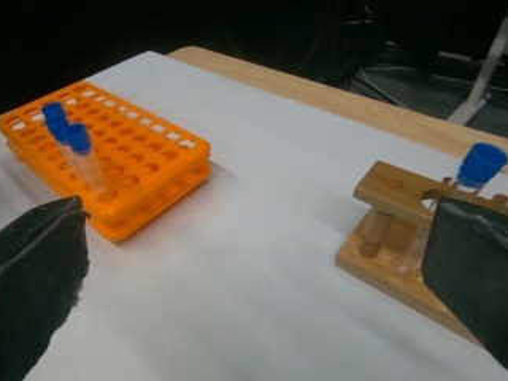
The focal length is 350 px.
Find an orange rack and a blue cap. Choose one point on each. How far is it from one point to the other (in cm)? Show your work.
Orange rack: at (153, 154), depth ≈ 32.1 cm
Blue cap: at (486, 159), depth ≈ 16.6 cm
Difference in the image plane ≈ 19.1 cm
Depth difference = 32.1 − 16.6 = 15.5 cm
Straight-line distance = √(difference in the image plane² + depth difference²) = √(19.1² + 15.5²) = 24.6 cm
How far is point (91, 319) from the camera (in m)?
0.256
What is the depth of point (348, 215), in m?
0.310
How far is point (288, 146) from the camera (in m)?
0.391
